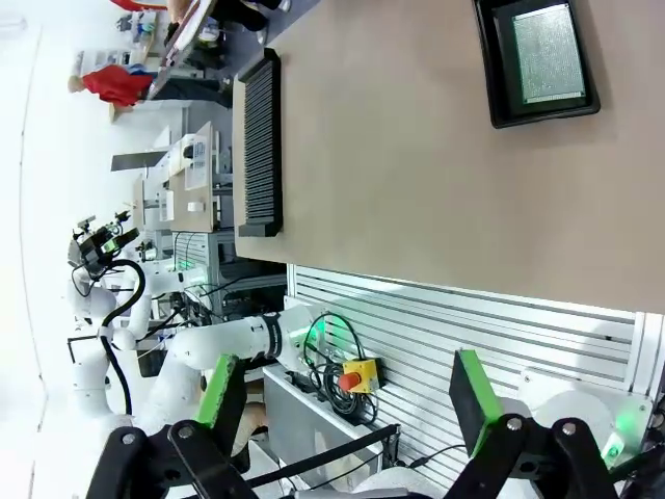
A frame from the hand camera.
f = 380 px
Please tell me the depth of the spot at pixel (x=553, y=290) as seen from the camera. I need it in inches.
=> It's about 15.0 inches away.
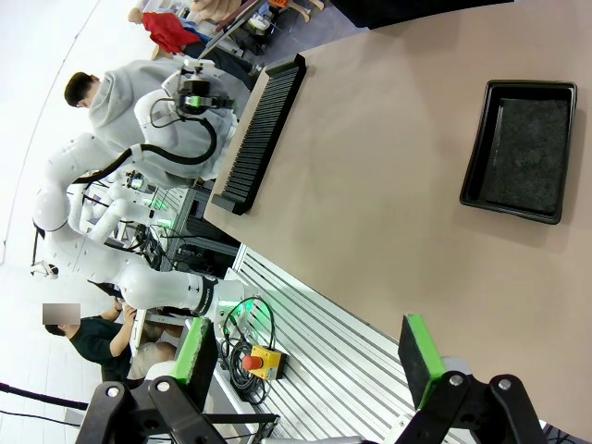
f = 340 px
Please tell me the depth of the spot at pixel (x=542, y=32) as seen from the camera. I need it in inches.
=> It's about 13.3 inches away.
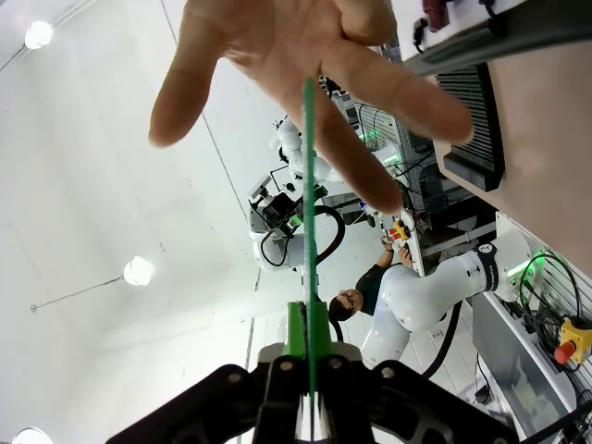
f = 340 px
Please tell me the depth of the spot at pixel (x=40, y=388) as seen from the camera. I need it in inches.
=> It's about 115.4 inches away.
